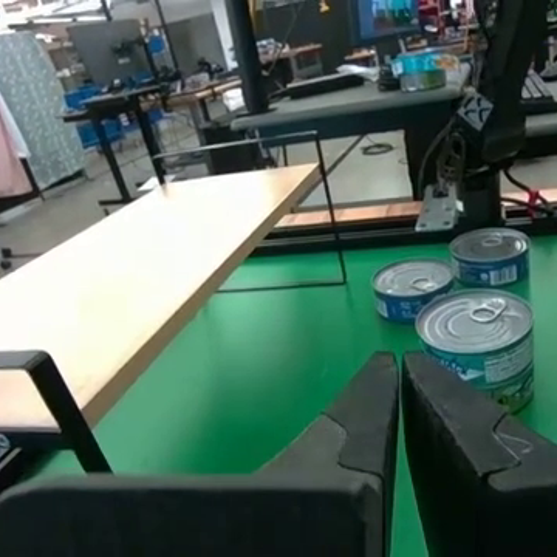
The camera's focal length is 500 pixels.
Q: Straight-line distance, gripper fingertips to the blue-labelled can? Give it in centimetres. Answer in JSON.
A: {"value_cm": 24.8}
